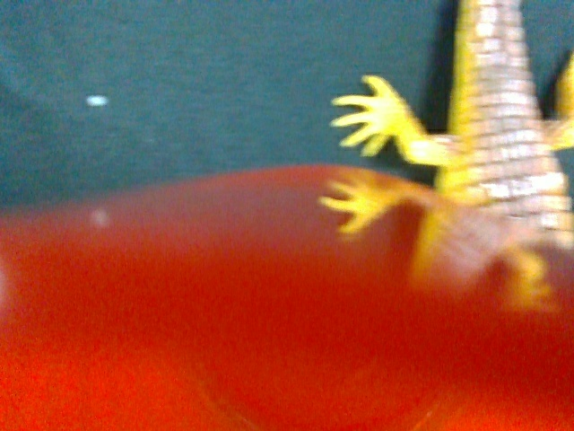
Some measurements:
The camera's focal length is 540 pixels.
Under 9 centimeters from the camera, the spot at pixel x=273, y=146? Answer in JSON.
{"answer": false}
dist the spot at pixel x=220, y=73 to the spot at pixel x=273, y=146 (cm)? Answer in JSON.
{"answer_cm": 3.3}
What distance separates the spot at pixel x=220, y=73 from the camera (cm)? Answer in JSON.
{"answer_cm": 20.2}
